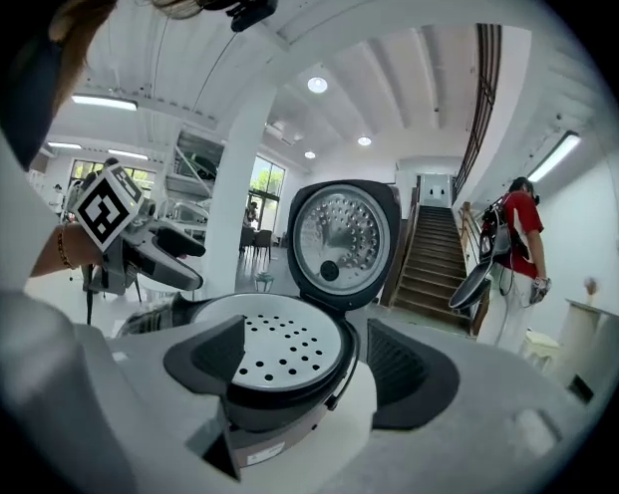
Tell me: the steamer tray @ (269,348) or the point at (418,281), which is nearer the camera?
the steamer tray @ (269,348)
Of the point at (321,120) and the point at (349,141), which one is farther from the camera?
the point at (349,141)
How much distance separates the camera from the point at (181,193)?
around 163 cm
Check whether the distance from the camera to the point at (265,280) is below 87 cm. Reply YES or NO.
YES
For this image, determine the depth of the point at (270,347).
around 22 cm
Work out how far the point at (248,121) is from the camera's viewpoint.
around 105 cm
